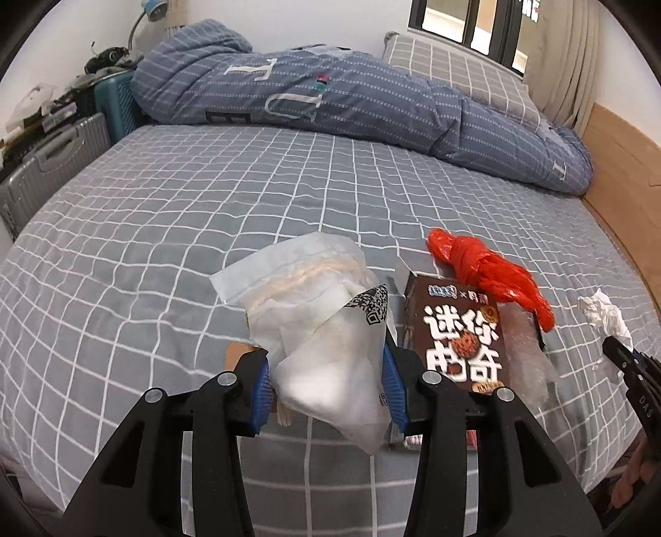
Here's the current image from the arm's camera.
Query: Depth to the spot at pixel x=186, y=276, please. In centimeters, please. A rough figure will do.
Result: 24
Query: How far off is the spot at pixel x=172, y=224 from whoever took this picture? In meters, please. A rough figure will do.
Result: 0.29
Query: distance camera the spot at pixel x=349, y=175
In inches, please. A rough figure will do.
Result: 18
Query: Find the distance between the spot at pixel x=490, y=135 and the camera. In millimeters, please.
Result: 556
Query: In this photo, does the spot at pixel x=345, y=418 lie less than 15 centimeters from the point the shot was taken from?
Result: yep
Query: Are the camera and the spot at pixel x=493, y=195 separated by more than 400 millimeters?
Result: yep
